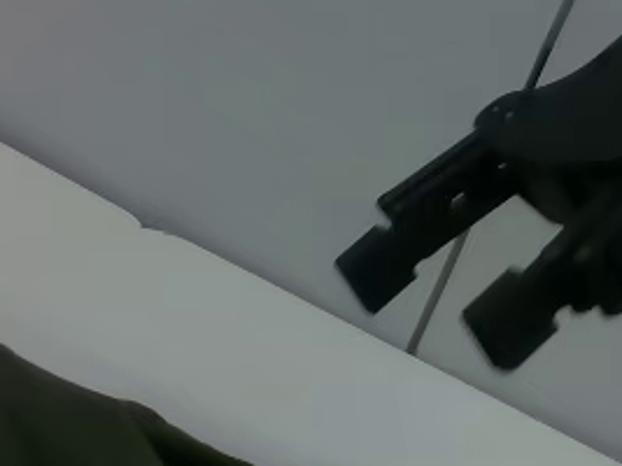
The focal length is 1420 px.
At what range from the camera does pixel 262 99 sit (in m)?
0.870

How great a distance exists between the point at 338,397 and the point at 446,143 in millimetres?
187

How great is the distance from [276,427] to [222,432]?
0.121 feet

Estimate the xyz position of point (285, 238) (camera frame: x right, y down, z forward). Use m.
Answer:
(-0.016, 0.004, 0.873)

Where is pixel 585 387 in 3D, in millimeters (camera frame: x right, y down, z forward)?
(157, 89, 817)

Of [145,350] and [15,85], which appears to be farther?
[15,85]

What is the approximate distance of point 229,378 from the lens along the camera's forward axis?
2.250ft

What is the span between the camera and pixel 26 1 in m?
0.922

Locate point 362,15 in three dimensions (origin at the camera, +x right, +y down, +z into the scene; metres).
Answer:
(0.031, -0.130, 0.844)

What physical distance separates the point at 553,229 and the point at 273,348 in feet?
0.594

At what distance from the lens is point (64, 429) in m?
0.399

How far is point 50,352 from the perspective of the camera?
24.52 inches

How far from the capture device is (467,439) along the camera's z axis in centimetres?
74.1

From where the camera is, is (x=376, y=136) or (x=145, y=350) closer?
(x=145, y=350)

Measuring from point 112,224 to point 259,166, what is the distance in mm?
97

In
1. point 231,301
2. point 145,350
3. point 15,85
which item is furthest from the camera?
point 15,85

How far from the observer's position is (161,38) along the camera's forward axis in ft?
2.922

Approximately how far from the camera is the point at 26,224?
78.4 cm

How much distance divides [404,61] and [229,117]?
117mm

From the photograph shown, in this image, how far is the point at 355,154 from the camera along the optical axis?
85.2cm

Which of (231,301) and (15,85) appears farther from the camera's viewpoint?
(15,85)

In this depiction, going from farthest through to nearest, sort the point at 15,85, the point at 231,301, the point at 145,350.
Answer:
the point at 15,85
the point at 231,301
the point at 145,350

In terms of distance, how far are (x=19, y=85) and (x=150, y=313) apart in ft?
0.878
